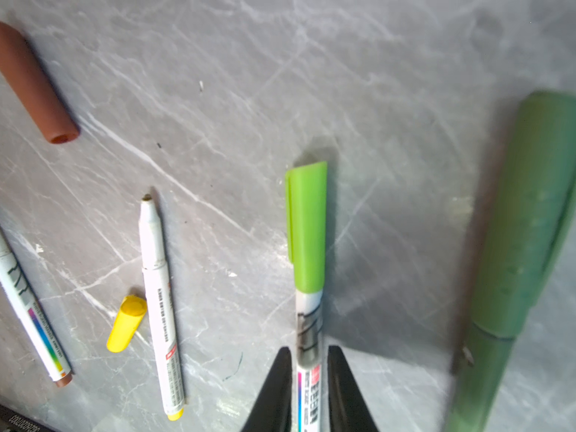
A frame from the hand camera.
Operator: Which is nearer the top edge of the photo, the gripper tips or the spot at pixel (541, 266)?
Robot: the spot at pixel (541, 266)
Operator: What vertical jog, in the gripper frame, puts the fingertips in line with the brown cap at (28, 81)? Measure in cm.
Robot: up by 8.8 cm
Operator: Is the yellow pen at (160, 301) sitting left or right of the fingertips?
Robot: left
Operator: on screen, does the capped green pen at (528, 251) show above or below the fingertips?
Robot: above
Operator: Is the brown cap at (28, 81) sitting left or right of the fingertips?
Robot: left
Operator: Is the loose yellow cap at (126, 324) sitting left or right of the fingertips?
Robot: left
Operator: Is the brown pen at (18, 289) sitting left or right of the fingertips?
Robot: left
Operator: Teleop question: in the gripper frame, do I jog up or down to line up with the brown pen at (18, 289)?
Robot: down
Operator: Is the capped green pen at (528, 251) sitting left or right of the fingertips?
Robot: right
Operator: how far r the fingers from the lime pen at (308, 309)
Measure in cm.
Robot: 1.9 cm
